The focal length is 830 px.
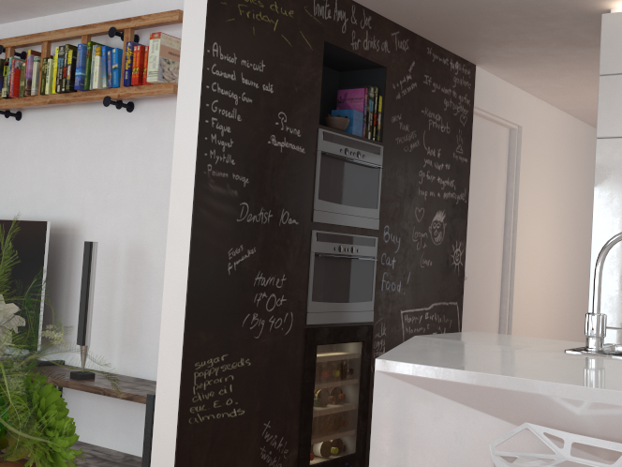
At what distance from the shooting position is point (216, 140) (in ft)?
11.7

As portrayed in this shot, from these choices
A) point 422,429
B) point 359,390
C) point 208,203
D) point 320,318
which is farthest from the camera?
point 359,390

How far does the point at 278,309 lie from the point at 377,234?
893mm

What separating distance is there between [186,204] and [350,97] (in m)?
1.41

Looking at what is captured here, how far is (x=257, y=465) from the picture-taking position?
151 inches

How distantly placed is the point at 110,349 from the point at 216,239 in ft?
4.32

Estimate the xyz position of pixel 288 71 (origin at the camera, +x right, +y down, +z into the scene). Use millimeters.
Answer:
(-106, -758, 3910)

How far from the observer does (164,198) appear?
172 inches

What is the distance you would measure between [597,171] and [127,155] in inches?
96.7

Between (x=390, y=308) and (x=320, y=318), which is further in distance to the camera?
(x=390, y=308)

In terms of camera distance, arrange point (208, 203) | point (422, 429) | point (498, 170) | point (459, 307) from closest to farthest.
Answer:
point (422, 429) → point (208, 203) → point (459, 307) → point (498, 170)

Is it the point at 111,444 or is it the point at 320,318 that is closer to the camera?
the point at 320,318

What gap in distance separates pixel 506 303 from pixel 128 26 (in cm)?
331

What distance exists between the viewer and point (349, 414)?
14.4 feet

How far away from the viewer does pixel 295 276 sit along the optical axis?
13.1 feet

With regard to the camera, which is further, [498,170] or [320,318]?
[498,170]

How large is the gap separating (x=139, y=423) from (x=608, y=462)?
2843mm

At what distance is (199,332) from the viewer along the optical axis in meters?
3.51

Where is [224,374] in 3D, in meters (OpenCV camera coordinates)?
(-0.37, 0.61, 3.64)

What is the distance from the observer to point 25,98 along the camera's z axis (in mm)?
4899

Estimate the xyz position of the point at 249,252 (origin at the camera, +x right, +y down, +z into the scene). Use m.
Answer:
(-0.27, 0.09, 3.74)

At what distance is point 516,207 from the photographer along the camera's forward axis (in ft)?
19.9

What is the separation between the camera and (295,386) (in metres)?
4.03
